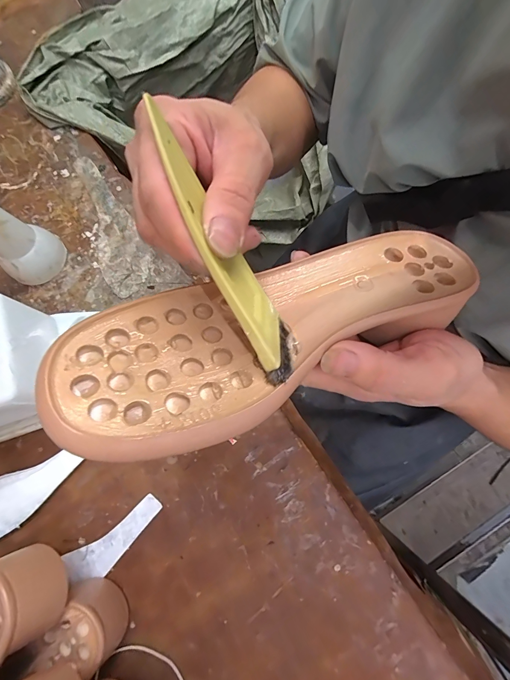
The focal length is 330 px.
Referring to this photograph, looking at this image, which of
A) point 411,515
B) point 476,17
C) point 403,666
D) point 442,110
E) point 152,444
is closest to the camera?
point 152,444

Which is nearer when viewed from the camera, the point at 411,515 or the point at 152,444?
the point at 152,444

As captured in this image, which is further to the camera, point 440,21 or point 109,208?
point 109,208

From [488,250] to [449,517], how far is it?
0.812 metres

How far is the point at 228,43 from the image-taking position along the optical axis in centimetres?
56.7

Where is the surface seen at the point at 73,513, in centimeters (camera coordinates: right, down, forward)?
(-18.9, 18.0, 34.5)

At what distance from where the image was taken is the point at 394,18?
0.726ft

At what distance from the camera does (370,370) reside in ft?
0.547

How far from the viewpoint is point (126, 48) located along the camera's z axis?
49.3cm

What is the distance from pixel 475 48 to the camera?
0.632 feet

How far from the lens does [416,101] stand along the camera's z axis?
22.5cm

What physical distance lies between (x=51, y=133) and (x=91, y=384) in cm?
48.3

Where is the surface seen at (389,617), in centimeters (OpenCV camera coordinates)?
(12.9, 26.5, 31.7)

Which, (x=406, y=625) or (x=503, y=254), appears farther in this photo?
(x=406, y=625)

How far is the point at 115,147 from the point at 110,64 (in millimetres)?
128

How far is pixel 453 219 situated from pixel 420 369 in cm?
15.6

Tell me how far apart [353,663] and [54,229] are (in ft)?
1.885

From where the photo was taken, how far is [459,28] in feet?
0.642

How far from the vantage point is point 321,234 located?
0.525 m

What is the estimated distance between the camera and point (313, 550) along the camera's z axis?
33.3cm

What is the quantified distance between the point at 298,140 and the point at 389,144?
0.330 ft

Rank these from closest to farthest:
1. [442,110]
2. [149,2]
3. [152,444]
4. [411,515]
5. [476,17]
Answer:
[152,444] < [476,17] < [442,110] < [149,2] < [411,515]

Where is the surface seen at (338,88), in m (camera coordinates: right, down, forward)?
(0.070, -0.212, 0.280)
